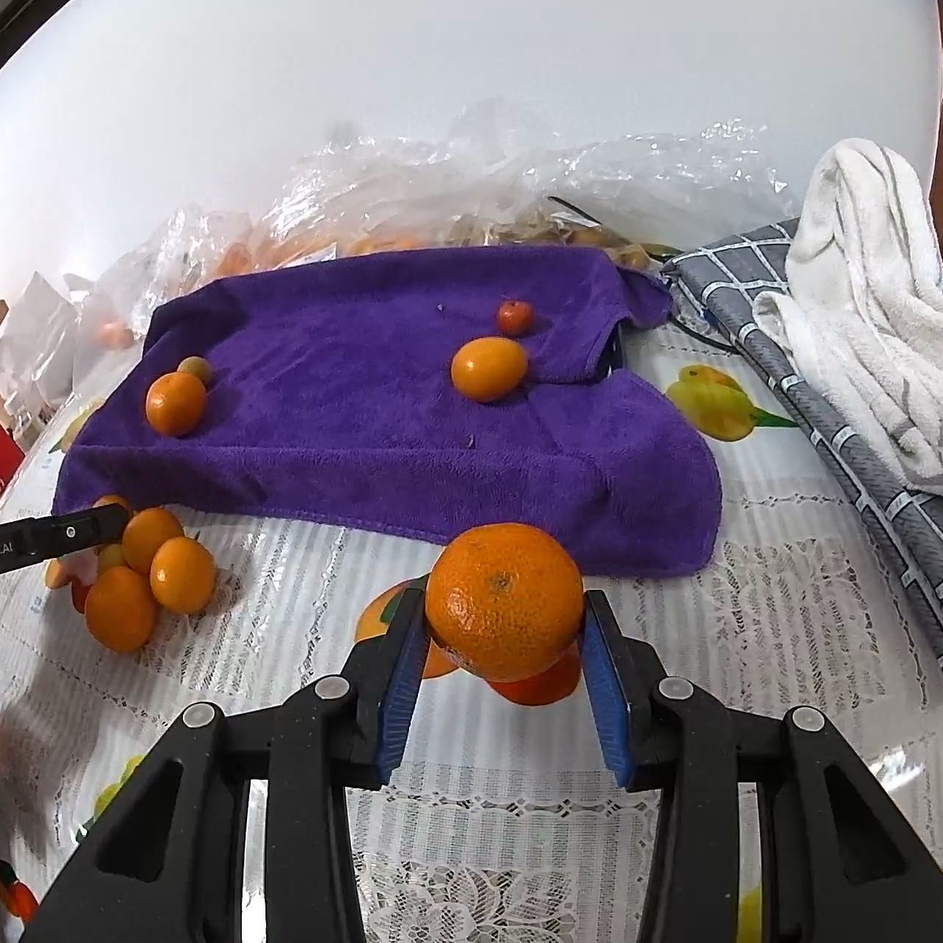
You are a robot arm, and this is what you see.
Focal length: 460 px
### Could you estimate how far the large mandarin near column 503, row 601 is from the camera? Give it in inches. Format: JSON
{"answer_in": 4}

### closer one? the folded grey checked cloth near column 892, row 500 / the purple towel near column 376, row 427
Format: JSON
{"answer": "folded grey checked cloth"}

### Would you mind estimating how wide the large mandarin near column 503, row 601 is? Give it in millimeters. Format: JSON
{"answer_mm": 39}

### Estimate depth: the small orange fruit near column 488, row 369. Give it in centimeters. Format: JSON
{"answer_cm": 21}

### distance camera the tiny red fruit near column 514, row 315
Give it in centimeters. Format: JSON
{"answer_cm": 25}

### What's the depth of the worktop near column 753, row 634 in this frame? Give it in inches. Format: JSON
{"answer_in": 6}

